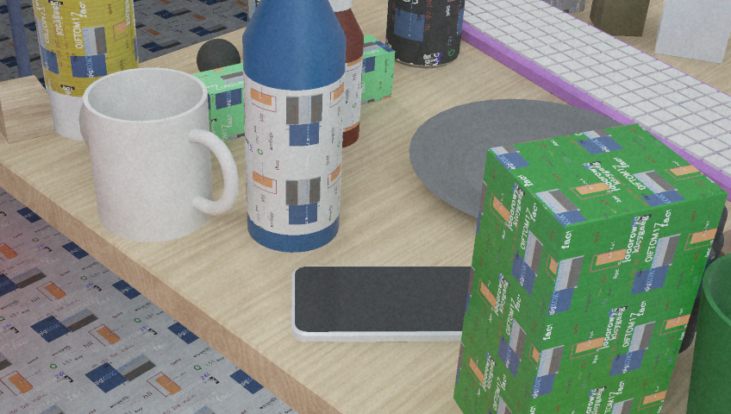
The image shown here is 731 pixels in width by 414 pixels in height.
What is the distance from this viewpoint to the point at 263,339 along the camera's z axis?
0.580m

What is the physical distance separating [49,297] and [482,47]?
3.807ft

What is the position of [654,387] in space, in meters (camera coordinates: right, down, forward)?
(0.151, 0.094, 0.492)

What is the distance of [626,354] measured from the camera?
1.530 feet

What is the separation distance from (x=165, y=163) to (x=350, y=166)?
0.177 m

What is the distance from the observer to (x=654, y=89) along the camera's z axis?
33.92 inches

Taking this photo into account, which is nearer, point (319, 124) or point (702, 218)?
point (702, 218)

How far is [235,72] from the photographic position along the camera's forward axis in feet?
2.568

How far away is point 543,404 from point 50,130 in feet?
1.612

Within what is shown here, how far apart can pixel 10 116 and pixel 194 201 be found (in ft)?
0.650

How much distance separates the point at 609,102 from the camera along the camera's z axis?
2.740 ft

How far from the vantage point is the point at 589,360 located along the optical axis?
0.457m

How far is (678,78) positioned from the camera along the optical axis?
88.3 centimetres

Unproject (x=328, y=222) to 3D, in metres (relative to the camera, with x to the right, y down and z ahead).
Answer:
(-0.026, 0.011, 0.656)

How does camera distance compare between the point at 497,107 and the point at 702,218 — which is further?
the point at 497,107

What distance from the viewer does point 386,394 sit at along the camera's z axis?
545mm

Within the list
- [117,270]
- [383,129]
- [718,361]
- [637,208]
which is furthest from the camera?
[383,129]
